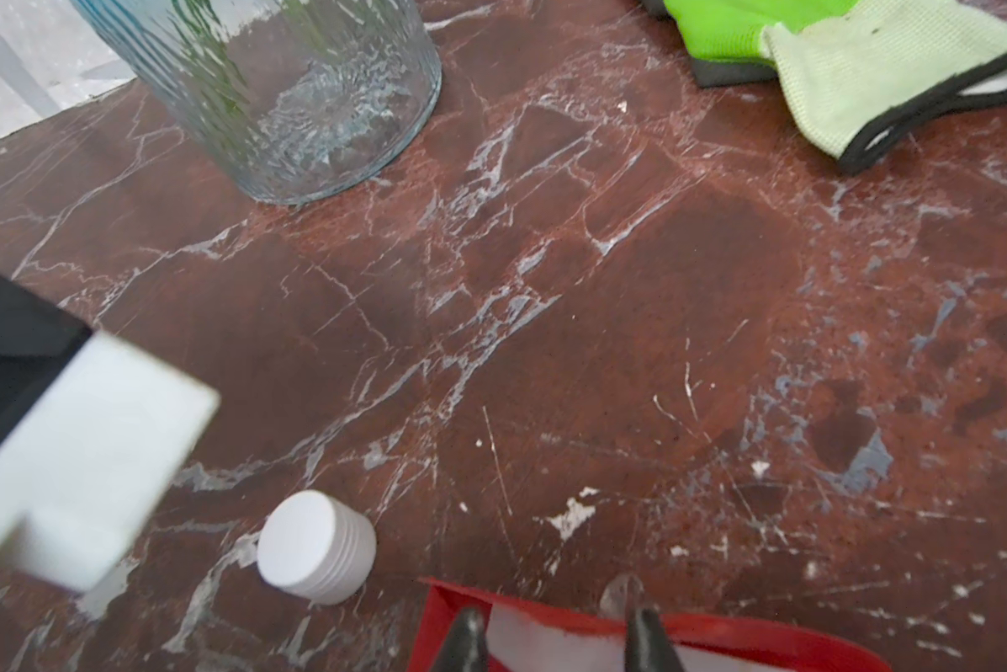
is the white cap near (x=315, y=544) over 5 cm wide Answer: Nope
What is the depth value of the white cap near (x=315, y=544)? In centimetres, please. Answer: It's 15.0 cm away.
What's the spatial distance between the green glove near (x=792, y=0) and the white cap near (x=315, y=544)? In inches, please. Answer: Around 10.1 in.
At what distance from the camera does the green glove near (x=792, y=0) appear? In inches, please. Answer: Estimated at 9.4 in.
